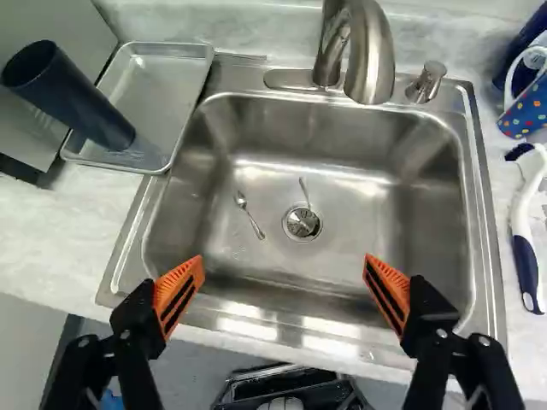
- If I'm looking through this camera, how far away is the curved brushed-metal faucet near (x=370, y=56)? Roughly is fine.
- about 19 cm
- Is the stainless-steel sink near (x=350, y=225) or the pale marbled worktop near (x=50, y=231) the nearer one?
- the pale marbled worktop
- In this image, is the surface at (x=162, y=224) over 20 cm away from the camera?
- yes
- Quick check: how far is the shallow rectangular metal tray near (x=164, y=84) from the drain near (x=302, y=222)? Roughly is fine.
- about 46 cm
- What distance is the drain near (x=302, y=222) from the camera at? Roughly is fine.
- about 56 cm
